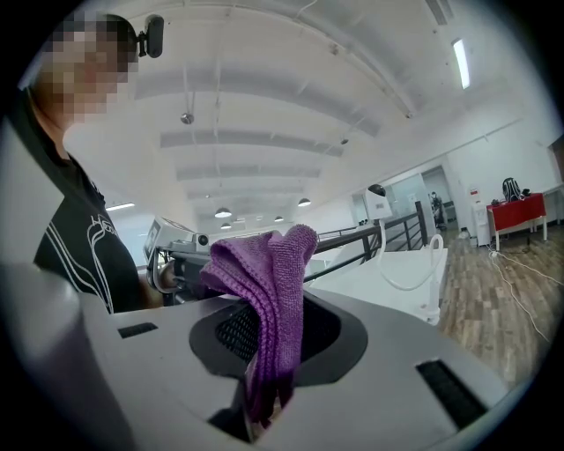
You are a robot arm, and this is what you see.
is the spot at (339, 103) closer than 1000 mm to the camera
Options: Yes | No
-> No
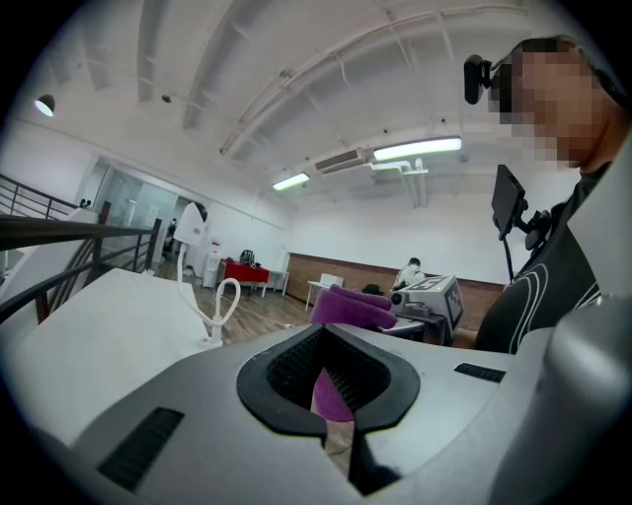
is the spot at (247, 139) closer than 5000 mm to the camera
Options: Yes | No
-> Yes
